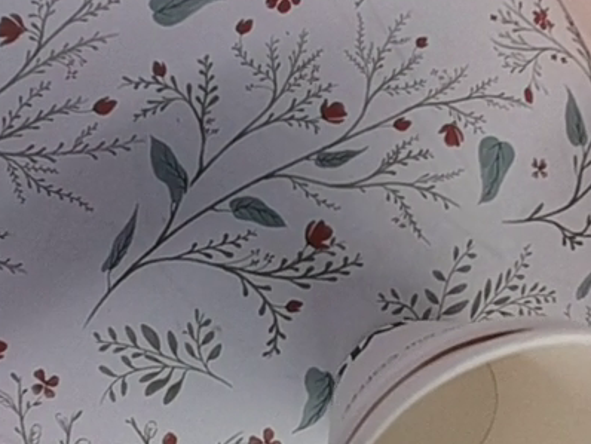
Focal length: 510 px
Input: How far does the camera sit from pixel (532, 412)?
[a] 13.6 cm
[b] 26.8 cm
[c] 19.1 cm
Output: [a]
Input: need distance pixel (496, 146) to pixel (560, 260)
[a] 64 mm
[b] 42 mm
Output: [a]
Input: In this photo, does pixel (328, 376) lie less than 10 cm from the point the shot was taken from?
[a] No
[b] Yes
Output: [a]
